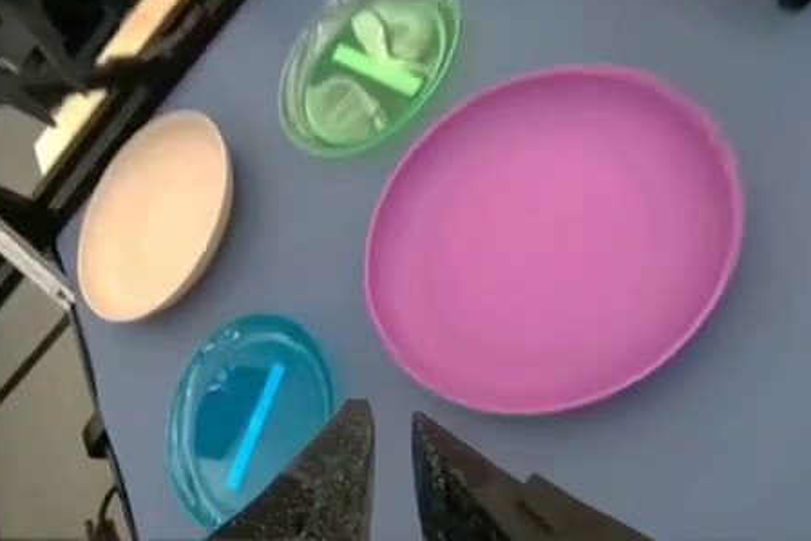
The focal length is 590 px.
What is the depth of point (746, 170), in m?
0.279
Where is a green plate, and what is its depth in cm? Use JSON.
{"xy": [368, 62], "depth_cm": 44.6}
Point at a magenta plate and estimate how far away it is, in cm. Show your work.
Position in the image: (553, 241)
Edges: (377, 328), (730, 152)
Span in the image = sqrt((730 - 377)^2 + (328 - 152)^2) = 394 px
True span ≈ 19.3 cm
Depth = focal length * true span / span in the image = 590 * 19.3 / 394 = 28.9 cm
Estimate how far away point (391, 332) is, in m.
0.349
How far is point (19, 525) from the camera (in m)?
2.005
